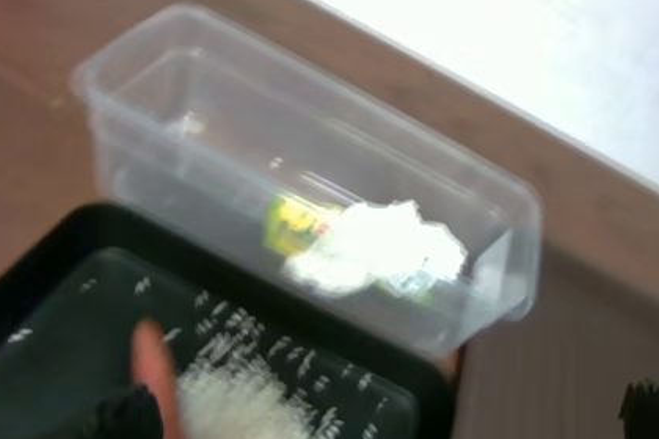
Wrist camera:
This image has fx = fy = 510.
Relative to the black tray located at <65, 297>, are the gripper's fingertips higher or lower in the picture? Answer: lower
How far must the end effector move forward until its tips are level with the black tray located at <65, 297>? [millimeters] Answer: 189
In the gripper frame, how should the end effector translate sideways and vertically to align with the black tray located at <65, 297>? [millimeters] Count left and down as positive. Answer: +199, +103
